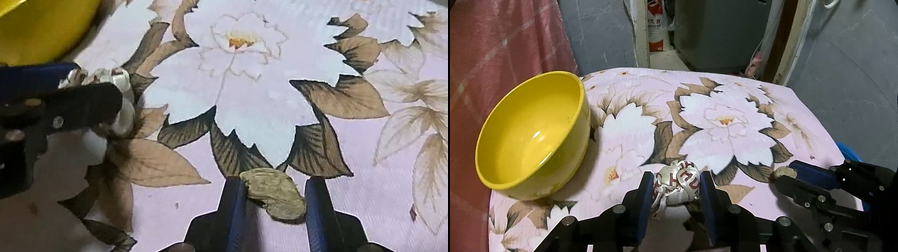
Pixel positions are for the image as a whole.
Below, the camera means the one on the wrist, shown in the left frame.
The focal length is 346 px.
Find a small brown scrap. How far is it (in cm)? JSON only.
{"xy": [276, 193], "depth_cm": 12.5}
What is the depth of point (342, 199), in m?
0.12
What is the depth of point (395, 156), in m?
0.12
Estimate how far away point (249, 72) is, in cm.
16.1
